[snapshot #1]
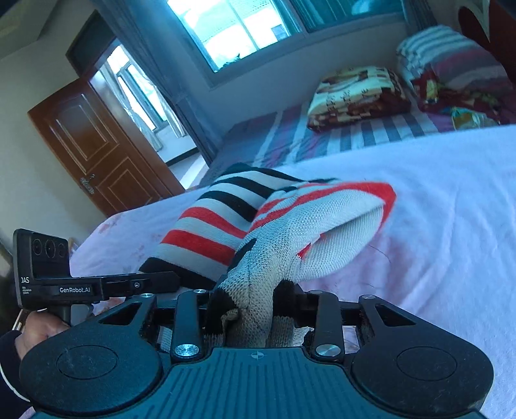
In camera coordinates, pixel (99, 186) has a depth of 6.2 feet.
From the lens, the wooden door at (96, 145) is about 6.1 feet away.
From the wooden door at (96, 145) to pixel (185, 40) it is 4.2 feet.
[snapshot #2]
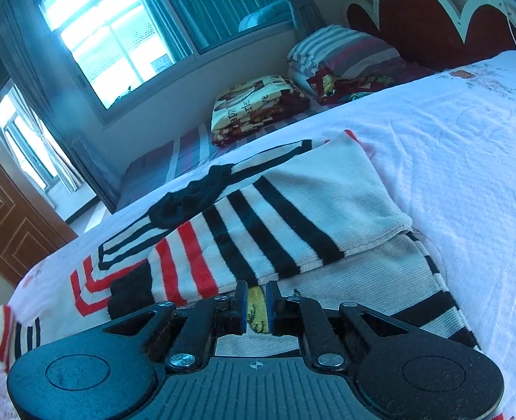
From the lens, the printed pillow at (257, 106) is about 3.6 feet away.
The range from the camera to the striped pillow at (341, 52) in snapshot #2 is 3.3 feet.
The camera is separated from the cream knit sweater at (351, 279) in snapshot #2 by 0.6 feet.
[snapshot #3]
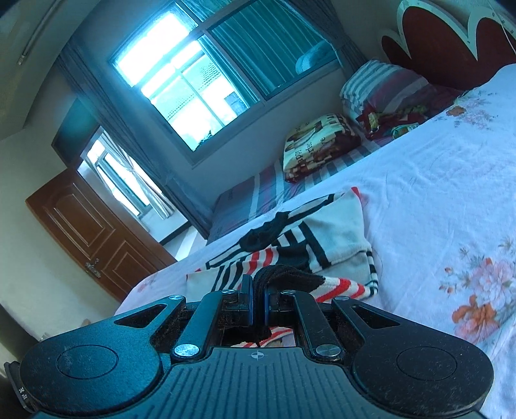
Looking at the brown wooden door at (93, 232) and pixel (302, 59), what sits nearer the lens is pixel (302, 59).
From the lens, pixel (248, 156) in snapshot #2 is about 1.3 feet away.
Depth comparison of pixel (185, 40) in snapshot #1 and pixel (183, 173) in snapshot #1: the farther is pixel (183, 173) in snapshot #1.
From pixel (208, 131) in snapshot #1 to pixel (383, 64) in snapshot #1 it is 4.6 feet.
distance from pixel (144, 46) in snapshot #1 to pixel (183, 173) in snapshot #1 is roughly 6.8 feet
